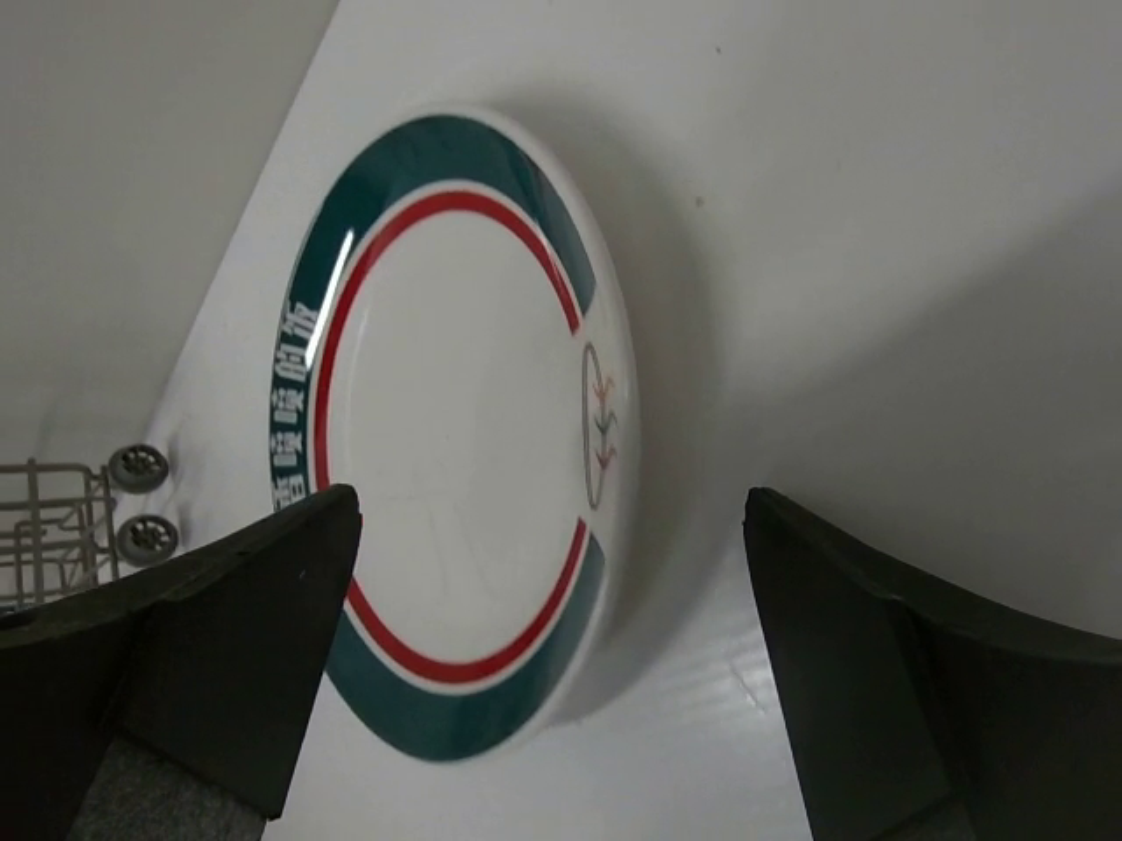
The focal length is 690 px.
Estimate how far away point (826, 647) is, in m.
0.101
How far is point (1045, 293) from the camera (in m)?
0.112
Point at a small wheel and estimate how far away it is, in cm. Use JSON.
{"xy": [137, 468], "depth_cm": 45.3}
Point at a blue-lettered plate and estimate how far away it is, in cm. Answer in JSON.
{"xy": [453, 363], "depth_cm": 22.0}
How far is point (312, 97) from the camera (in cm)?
30.9
